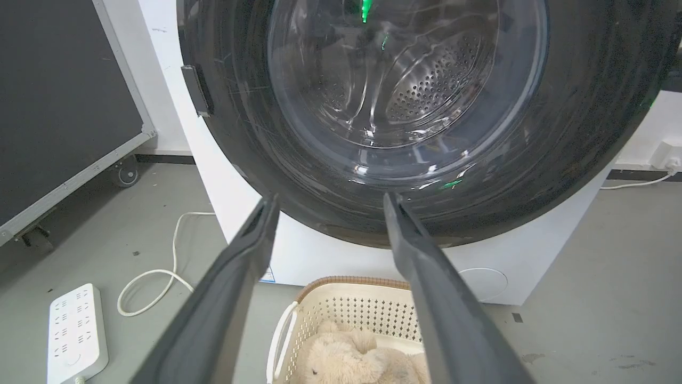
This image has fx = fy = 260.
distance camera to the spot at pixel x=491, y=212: 32.9 cm
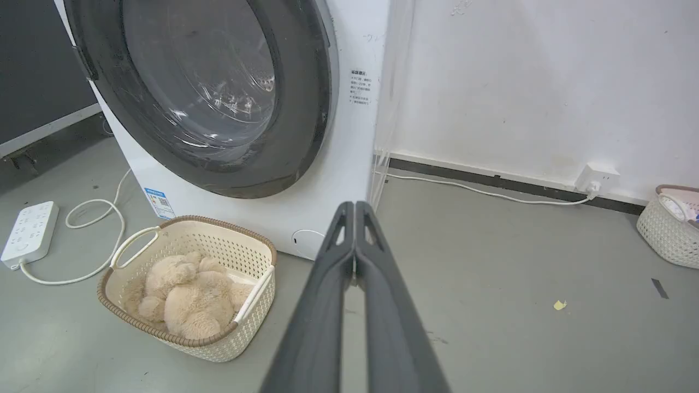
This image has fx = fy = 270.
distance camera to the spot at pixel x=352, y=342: 55.2 cm
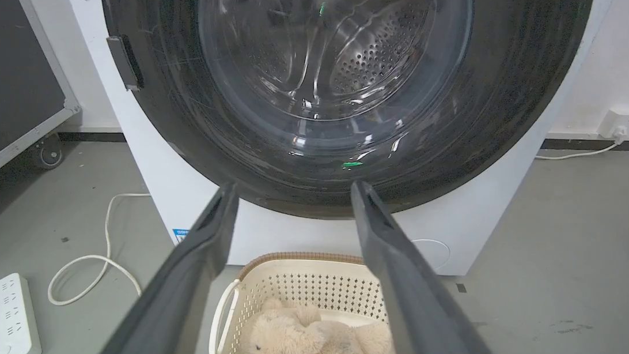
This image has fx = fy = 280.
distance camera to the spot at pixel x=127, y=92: 35.5 cm
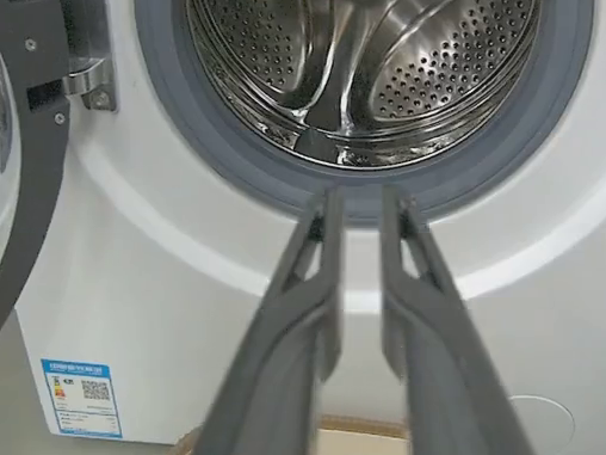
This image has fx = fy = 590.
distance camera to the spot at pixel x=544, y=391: 55.5 cm
